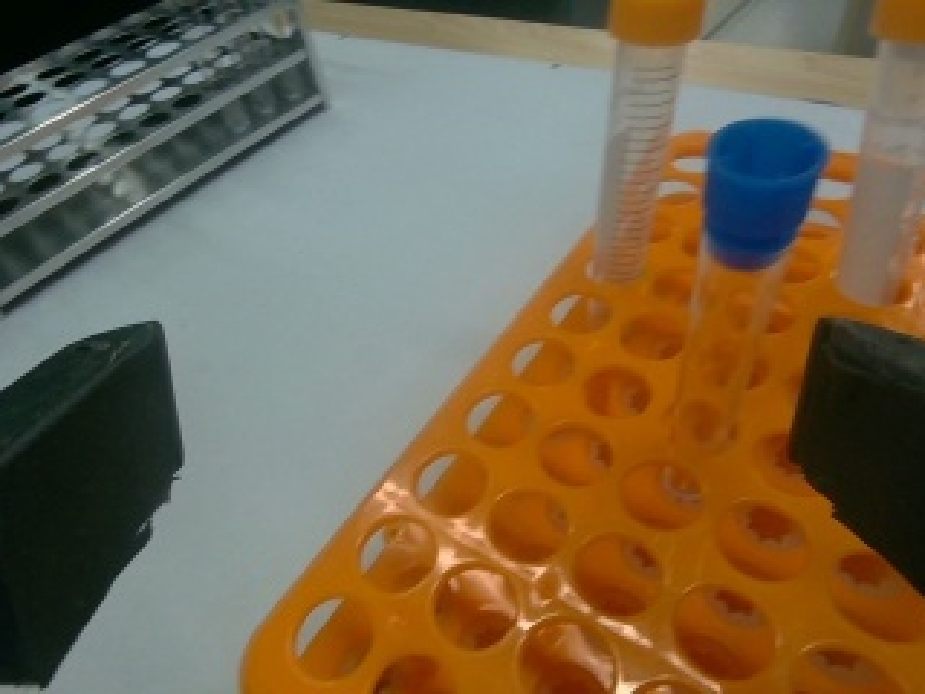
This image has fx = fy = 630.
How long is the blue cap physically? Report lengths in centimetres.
2.2
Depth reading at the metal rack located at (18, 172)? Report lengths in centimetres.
32.6
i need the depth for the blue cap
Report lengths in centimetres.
9.4
